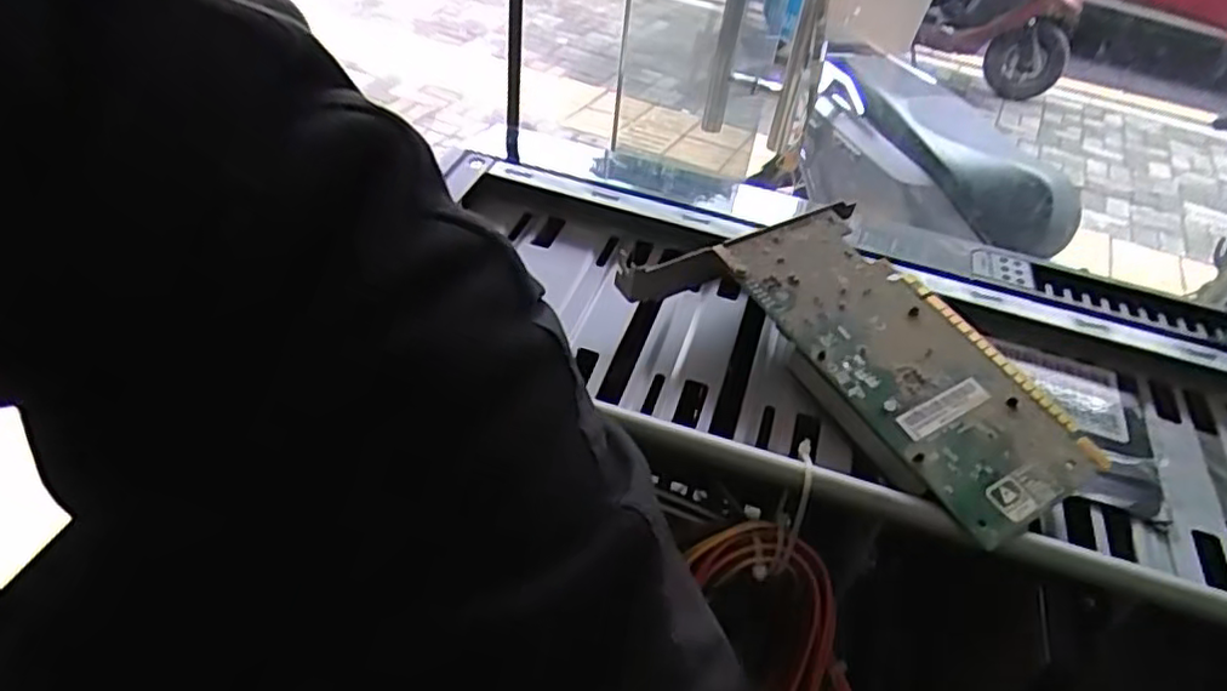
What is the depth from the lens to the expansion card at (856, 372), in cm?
28.0
